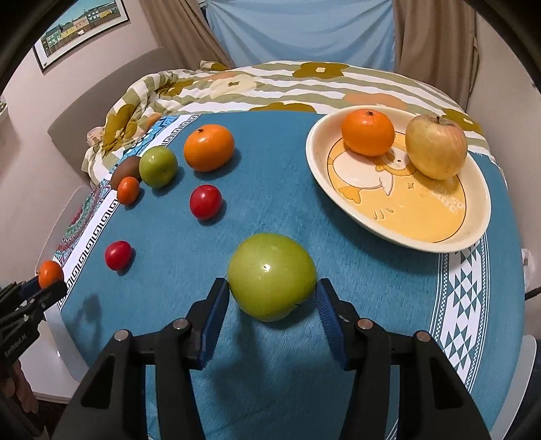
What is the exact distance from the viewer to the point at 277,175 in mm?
209

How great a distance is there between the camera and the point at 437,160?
0.133 meters

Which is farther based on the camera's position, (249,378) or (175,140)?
(175,140)

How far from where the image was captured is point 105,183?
11.55 inches

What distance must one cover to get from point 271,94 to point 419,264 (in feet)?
2.771

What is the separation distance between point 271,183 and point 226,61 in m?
1.651

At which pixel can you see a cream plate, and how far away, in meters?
[445,223], 0.140 meters

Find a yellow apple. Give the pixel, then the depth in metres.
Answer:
(437, 146), 0.126 metres

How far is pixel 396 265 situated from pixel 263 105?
0.747 metres

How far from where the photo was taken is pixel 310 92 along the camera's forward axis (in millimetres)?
668

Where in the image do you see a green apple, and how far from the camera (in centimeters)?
(273, 276), 10.0 centimeters

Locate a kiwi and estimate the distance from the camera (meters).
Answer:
[125, 170], 0.236 meters

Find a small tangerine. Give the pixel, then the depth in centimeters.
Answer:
(128, 190), 21.9 centimeters

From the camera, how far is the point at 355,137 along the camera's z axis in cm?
17.6

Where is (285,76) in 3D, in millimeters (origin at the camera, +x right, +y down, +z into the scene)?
(72, -772, 825)

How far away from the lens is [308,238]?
0.166m

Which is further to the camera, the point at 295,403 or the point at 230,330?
the point at 230,330

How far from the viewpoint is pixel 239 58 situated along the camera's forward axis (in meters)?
1.181

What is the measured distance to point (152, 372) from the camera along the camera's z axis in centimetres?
12.0

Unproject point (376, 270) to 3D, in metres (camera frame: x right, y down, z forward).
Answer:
(0.079, 0.030, 0.141)

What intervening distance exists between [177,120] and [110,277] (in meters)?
0.327

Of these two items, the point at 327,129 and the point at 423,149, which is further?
the point at 327,129
